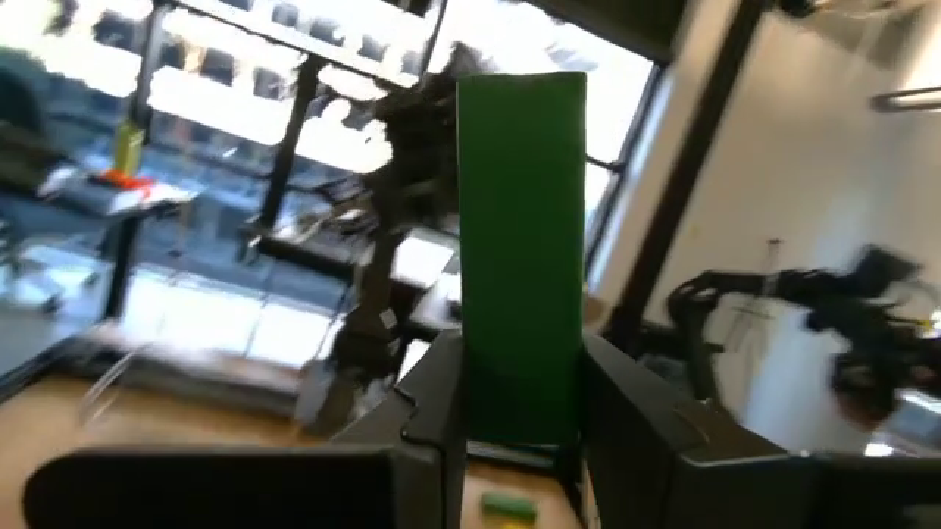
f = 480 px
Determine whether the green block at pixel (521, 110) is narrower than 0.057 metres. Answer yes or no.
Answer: Yes
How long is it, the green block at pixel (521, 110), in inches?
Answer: 2.9 inches
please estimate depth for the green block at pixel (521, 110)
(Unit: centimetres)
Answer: 9.0 centimetres
